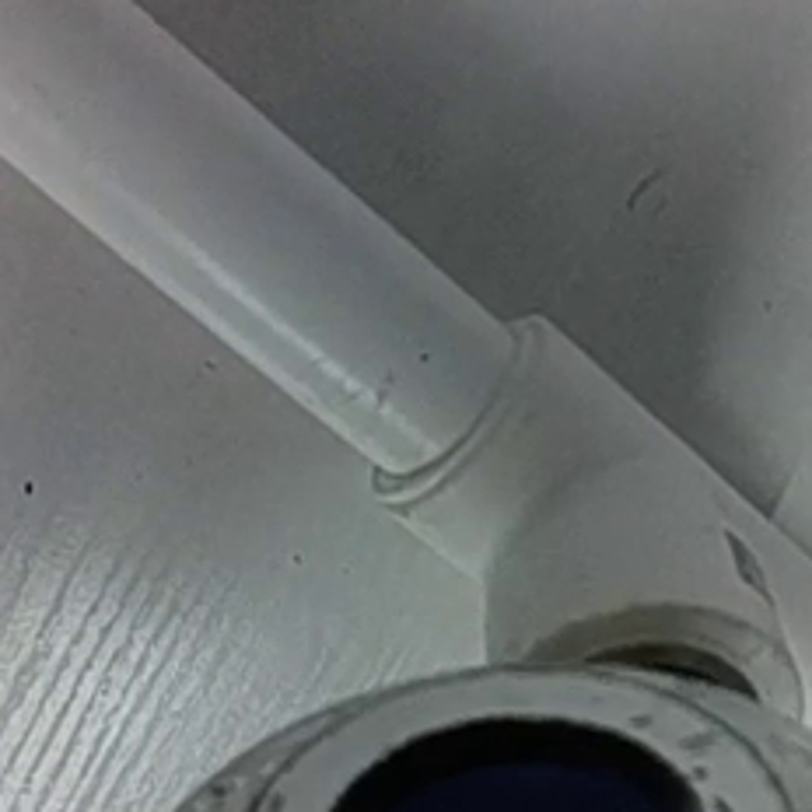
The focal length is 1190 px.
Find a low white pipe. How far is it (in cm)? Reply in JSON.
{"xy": [22, 43], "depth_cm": 12.1}
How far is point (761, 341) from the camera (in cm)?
19.2
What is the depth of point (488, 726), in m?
0.089
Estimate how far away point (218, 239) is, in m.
0.133
